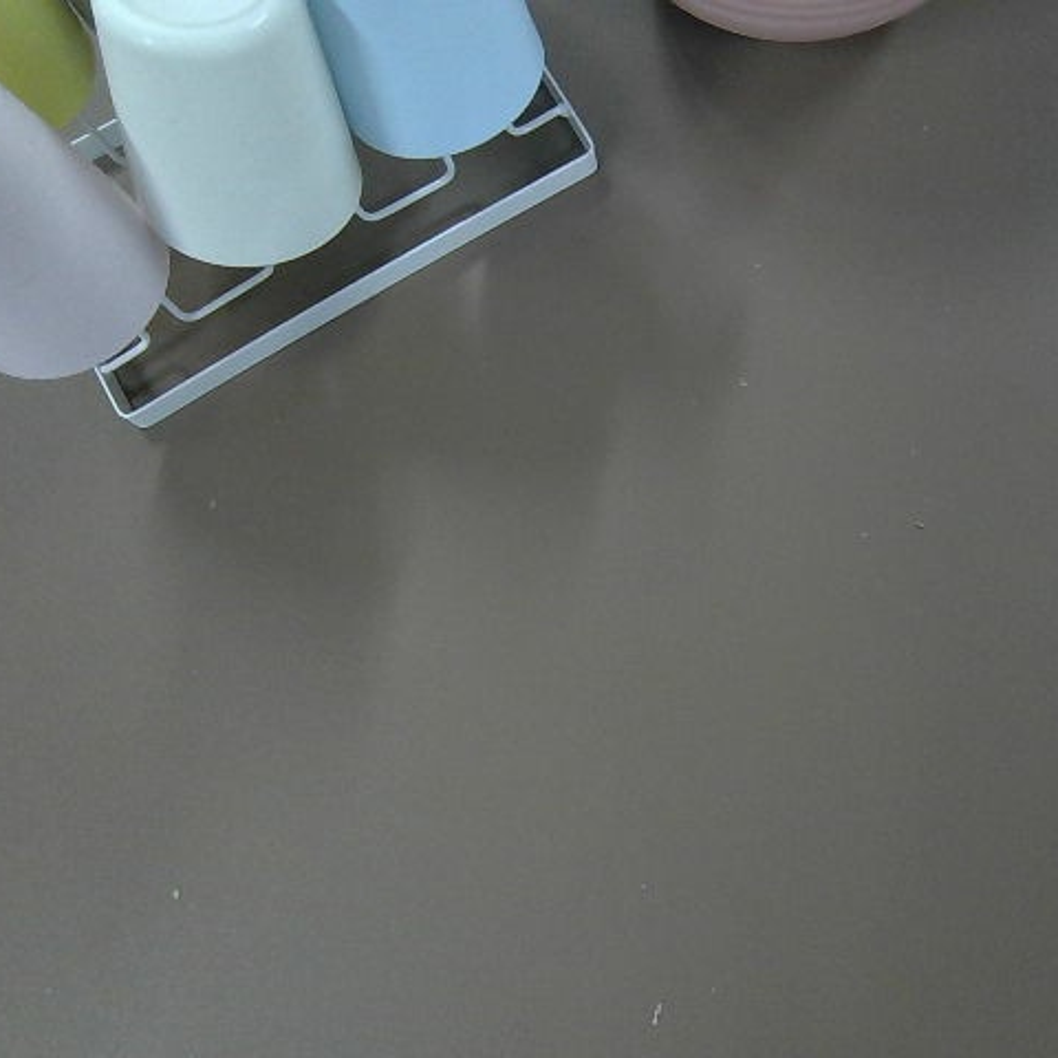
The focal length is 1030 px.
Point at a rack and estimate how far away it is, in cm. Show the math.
Pixel: (424, 210)
Endpoints: (98, 376), (571, 106)
Apparent size = √((571 − 98)² + (376 − 106)²) = 545 px
True size ≈ 23.2 cm
Distance from the camera = focal length × true size ÷ apparent size = 1030 × 23.2 ÷ 545 = 43.8 cm
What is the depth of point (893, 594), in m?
0.398
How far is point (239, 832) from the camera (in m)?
0.395
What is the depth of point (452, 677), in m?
0.402
